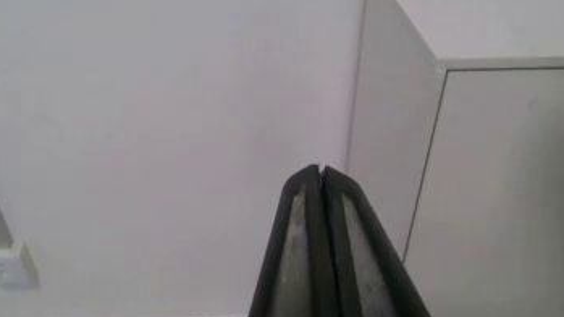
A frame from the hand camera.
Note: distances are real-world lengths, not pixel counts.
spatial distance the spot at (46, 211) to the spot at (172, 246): 18.8 cm
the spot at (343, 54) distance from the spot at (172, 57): 20.7 cm
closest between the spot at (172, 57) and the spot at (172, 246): the spot at (172, 57)
